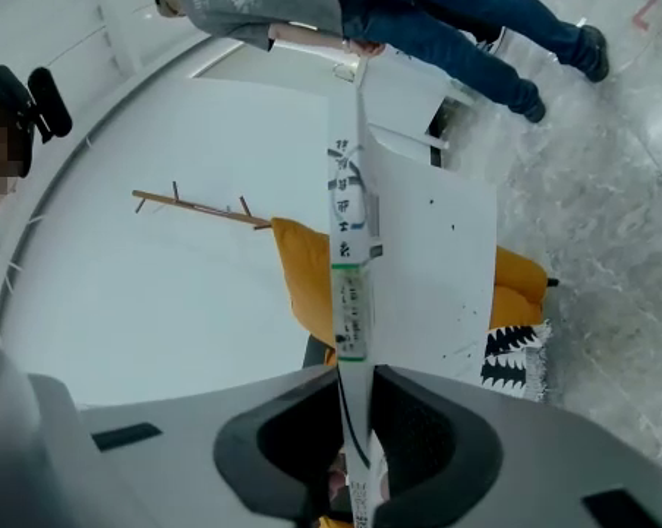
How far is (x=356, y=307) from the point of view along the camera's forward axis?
0.082 m

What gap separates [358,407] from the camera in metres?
0.089

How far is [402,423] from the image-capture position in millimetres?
75

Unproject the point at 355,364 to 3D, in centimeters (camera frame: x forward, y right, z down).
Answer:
(8.6, 0.9, 4.1)

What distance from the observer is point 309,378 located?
9.0 cm

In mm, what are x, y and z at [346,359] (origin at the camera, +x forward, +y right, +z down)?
(86, 6, 39)

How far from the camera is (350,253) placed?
0.081m

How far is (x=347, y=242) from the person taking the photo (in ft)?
0.265

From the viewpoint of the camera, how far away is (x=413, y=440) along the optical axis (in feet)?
0.222

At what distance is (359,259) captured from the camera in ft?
0.262

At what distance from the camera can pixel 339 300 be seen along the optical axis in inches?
3.28

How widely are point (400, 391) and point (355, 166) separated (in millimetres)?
87

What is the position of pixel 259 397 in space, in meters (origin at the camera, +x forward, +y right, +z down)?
(0.072, -0.026, 0.047)
